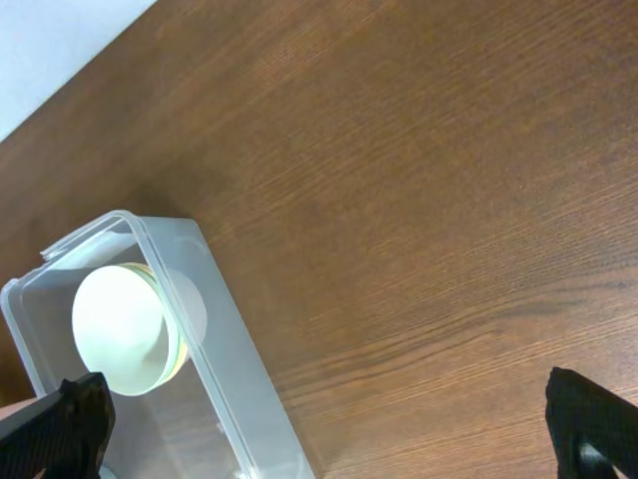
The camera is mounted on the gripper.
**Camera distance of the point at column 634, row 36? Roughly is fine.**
12 in

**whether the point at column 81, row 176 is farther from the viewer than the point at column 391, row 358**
yes

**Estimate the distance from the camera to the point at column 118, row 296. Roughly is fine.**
16 in

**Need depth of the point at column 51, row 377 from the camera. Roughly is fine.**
16 in

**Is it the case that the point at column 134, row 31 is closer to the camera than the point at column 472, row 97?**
no

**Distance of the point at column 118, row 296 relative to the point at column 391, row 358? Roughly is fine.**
10 in

